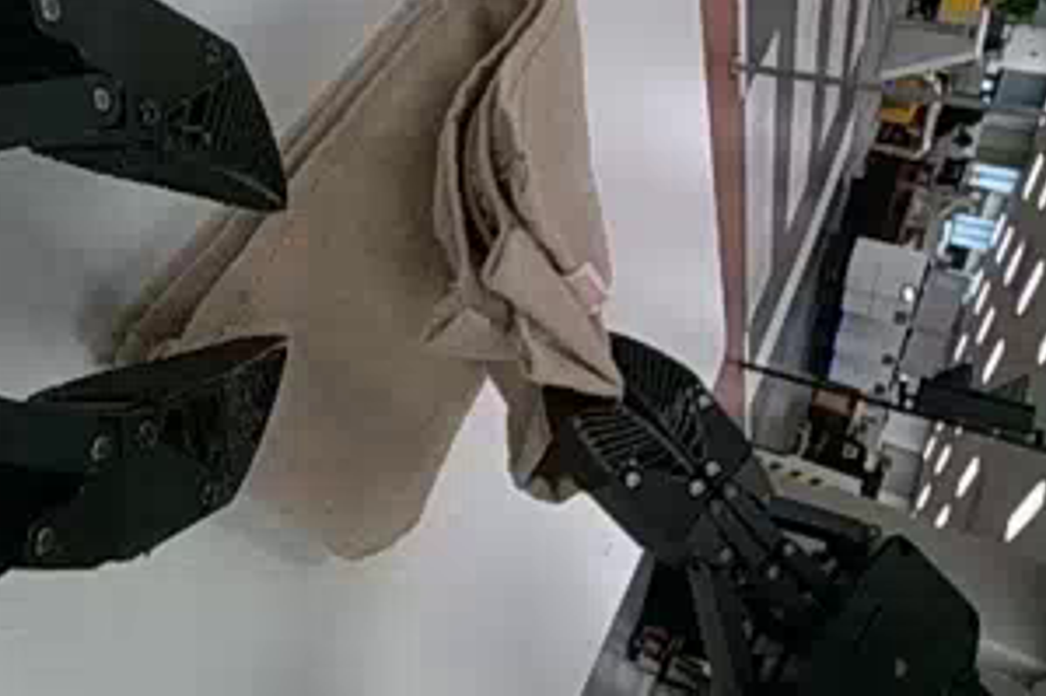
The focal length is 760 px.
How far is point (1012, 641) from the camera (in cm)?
538.9
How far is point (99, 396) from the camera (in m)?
0.13
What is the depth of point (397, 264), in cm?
29.1
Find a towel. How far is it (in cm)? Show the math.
Pixel: (425, 274)
Edges: (260, 499), (587, 135)
Apparent size = √((587 - 260)² + (499 - 135)²) = 489 px
Real size ≈ 17.8 cm
Depth = focal length × real size / apparent size = 760 × 17.8 / 489 = 27.7 cm
